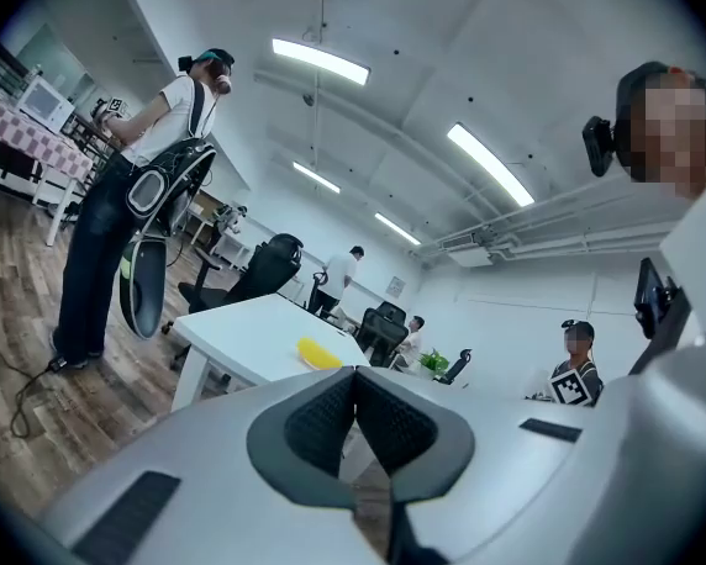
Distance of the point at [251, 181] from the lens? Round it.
4.4 m

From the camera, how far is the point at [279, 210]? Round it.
4.6 m

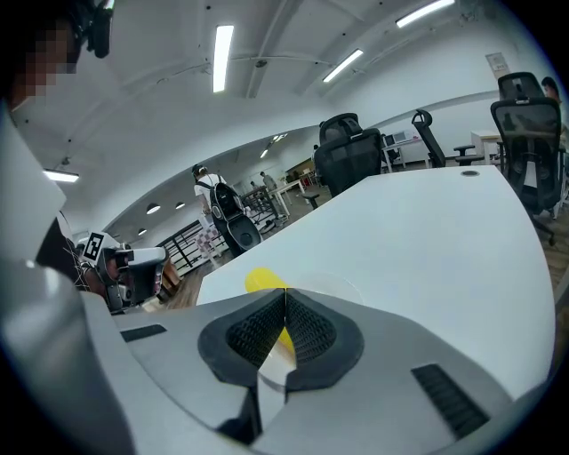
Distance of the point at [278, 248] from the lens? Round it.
0.4 m

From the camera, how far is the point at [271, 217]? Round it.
3.7 m

